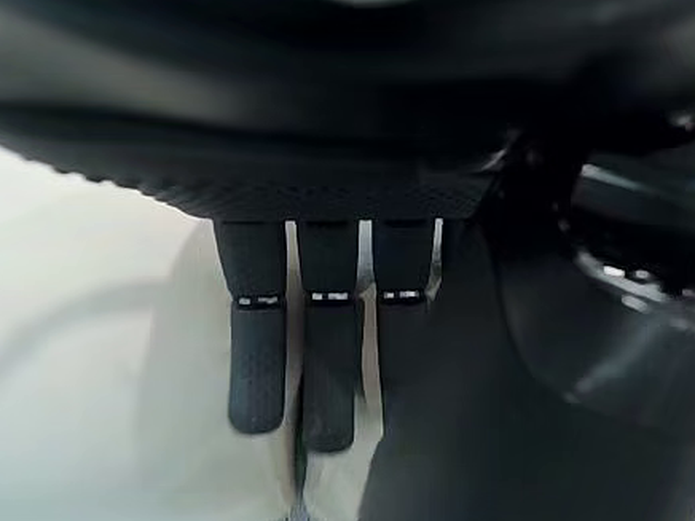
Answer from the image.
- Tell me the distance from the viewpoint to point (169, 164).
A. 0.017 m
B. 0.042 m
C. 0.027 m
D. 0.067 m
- D
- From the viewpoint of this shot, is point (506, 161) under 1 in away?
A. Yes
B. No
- B
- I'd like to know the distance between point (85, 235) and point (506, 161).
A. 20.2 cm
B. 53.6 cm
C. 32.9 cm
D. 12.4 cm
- D
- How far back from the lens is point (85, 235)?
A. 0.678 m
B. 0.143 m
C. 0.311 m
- B
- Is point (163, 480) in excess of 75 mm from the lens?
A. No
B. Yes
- B
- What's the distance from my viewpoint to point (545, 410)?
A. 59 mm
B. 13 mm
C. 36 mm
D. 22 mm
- A
